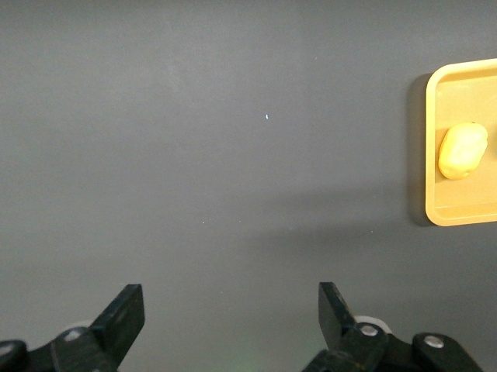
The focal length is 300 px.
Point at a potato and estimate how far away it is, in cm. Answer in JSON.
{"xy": [463, 151], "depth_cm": 45.6}
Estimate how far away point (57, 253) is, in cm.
57.6
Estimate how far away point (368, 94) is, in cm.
49.8
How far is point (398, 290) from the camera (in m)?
0.575
